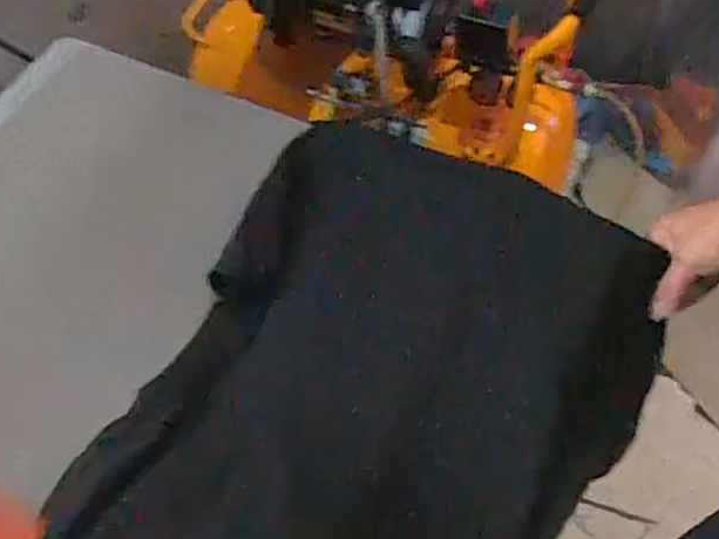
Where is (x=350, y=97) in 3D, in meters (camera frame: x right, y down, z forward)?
(-0.012, -0.274, 1.149)

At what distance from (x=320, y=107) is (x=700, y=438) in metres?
0.966

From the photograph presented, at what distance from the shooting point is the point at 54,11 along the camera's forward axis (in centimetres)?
111.2

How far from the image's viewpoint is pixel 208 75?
1313mm

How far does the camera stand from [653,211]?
4.997 feet

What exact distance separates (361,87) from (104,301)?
54.2 cm

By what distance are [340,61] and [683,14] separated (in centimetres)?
82.8

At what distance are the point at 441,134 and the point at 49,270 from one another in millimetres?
637

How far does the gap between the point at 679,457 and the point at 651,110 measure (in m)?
0.753

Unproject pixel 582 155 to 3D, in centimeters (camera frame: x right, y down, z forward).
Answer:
(48.1, -24.8, 150.8)

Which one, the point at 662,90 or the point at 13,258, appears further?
the point at 662,90

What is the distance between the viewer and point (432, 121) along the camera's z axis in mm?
1131

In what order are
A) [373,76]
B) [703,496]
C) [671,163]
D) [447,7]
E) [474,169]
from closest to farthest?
[474,169]
[447,7]
[373,76]
[703,496]
[671,163]

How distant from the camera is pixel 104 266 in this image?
0.756 metres

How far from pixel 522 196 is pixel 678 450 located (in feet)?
3.217

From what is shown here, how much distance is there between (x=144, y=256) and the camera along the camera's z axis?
30.26 inches

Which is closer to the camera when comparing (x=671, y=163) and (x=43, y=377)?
(x=43, y=377)

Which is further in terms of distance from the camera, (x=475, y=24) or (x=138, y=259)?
(x=475, y=24)

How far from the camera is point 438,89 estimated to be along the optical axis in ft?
3.562

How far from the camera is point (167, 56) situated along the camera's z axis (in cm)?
128.1

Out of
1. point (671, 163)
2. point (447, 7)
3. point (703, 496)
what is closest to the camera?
point (447, 7)

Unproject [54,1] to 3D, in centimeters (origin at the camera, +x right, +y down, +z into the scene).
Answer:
(-43.7, -39.1, 109.7)

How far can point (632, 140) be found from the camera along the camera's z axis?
5.071 feet
